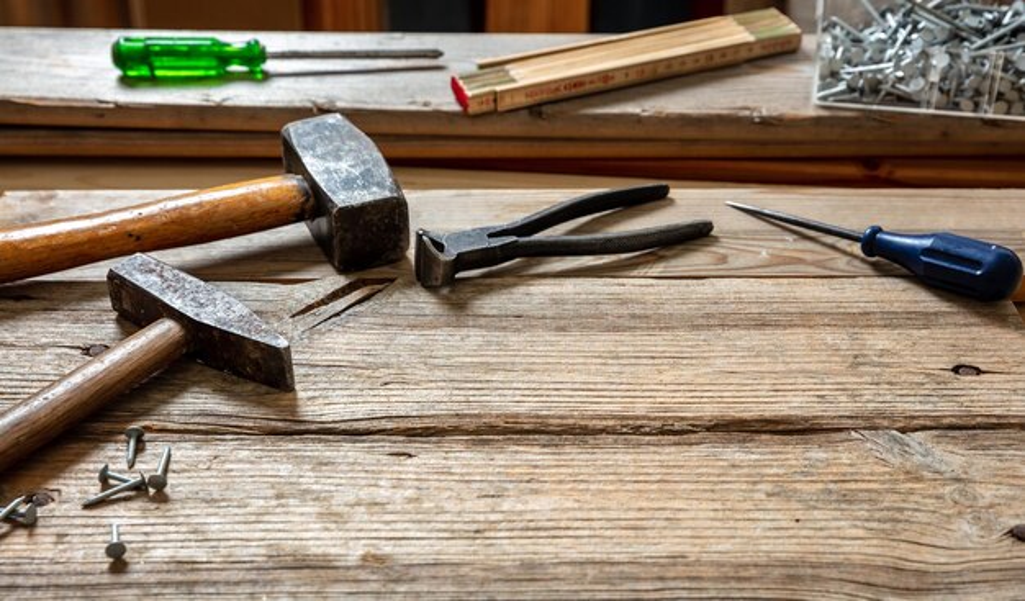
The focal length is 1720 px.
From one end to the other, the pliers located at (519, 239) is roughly 16.0 centimeters.
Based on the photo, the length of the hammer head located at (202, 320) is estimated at 10.4 centimeters.
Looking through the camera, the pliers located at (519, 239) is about 93.5 centimeters away.
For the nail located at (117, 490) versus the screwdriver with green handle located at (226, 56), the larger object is the screwdriver with green handle.
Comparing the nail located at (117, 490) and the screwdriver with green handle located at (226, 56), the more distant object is the screwdriver with green handle.
